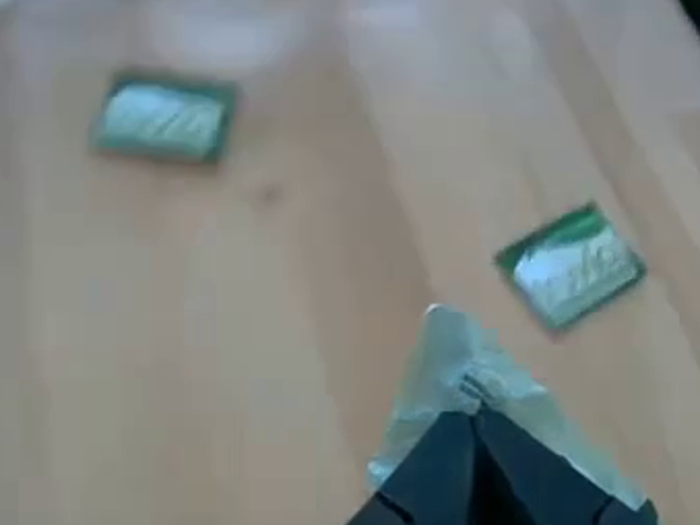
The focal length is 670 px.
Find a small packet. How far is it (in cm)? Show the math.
Location: (573, 265)
Opposite edges: (546, 225), (597, 307)
Span in the image = sqrt((597 - 546)^2 + (307 - 225)^2) = 97 px
True span ≈ 4.0 cm
Depth = focal length * true span / span in the image = 670 * 4.0 / 97 = 27.6 cm
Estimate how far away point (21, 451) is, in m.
0.210
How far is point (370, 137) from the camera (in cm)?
28.6
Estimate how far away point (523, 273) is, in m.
0.267
